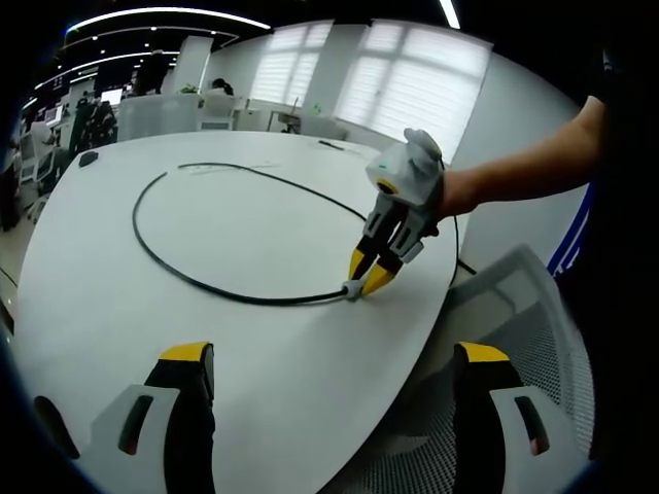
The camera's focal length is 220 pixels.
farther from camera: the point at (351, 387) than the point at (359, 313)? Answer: no
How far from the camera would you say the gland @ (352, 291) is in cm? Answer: 27.4
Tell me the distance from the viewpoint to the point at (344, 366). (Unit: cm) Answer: 19.8
